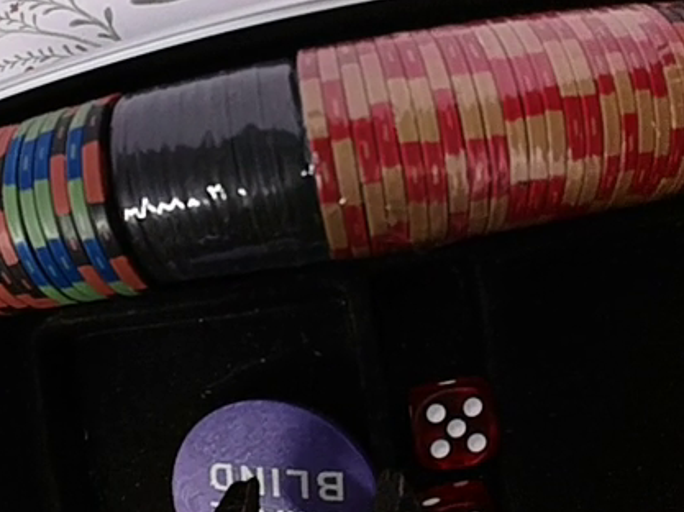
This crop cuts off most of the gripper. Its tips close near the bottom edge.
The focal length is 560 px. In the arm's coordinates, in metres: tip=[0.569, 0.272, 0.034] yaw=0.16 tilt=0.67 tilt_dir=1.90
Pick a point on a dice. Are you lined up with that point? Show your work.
Dice: at (455, 425)
Going straight down, the gripper lands at: (321, 492)
Gap right in the image ≈ 0.026 m
Gap up in the image ≈ 0.014 m
Image right, in the arm's axes = (cos(yaw), sin(yaw)) = (cos(0.16), sin(0.16)) = (0.987, 0.159)
Image up, in the arm's axes = (-sin(yaw), cos(yaw)) = (-0.159, 0.987)
Move = gap right × image right + gap up × image up = 0.026 × (0.987, 0.159) + 0.014 × (-0.159, 0.987) = (0.023, 0.018) m
Goal = tip + move = (0.569, 0.272) + (0.023, 0.018) = (0.592, 0.290) m
Length of the move = √(0.023² + 0.018²) = 0.029 m
Lined up (within 0.02 m)? 0.029 ≥ 0.02, so no
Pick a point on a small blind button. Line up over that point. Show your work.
Small blind button: at (274, 460)
Going straight down, the gripper lands at: (321, 492)
Gap right in the image ≈ -0.010 m
Gap up in the image ≈ 0.007 m
Image right, in the arm's axes = (cos(yaw), sin(yaw)) = (cos(0.16), sin(0.16)) = (0.987, 0.159)
Image up, in the arm's axes = (-sin(yaw), cos(yaw)) = (-0.159, 0.987)
Move = gap right × image right + gap up × image up = -0.010 × (0.987, 0.159) + 0.007 × (-0.159, 0.987) = (-0.011, 0.005) m
Goal = tip + move = (0.569, 0.272) + (-0.011, 0.005) = (0.558, 0.277) m
Length of the move = √((-0.011)² + 0.005²) = 0.012 m
Lined up before moving (within 0.02 m)? 0.012 < 0.02, so yes
